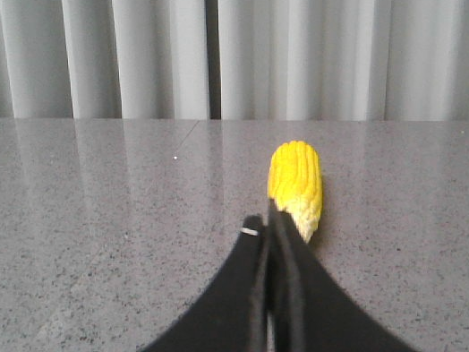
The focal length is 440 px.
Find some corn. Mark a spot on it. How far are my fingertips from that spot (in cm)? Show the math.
Where the fingertips would meet: at (273, 247), depth: about 11.7 cm
Corn: at (296, 182), depth: about 36.9 cm
Forward = object depth - fingertip depth = 36.9 - 11.7 = 25.2 cm
Right of the fingertips: about 2.6 cm
Down from the fingertips: about 1.5 cm
Straight-line distance = sqrt(forward^2 + right^2 + down^2) = sqrt(25.2^2 + 2.6^2 + 1.5^2) = 25.4 cm
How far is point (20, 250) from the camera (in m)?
0.350
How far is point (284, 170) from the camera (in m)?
0.394
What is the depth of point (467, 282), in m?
0.307
